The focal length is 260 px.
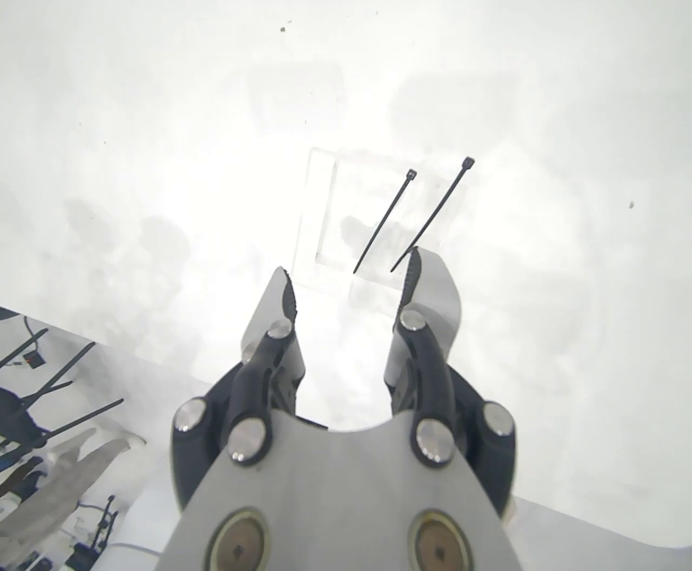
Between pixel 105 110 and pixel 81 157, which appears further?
pixel 81 157

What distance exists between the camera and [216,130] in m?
0.193

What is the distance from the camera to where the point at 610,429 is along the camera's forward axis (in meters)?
0.204

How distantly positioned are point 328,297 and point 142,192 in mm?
208

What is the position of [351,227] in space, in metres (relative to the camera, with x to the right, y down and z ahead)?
(0.002, -0.036, 0.195)

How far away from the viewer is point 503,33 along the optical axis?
133mm

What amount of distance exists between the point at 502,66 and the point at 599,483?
0.355m

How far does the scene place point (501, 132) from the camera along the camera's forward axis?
150 millimetres

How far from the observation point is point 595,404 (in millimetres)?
199

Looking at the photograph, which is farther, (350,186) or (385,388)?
(385,388)

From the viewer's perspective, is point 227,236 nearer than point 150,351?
Yes

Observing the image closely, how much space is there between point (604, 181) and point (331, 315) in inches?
8.33

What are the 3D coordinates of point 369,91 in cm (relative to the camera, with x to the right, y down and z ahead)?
(1.3, -11.8, 15.8)

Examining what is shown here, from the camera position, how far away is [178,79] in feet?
0.607

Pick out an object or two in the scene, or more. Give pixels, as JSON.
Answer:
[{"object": "clear flat plate", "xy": [313, 217]}]

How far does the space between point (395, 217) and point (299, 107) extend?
0.104m

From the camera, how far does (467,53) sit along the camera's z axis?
140mm

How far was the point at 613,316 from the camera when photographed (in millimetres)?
173
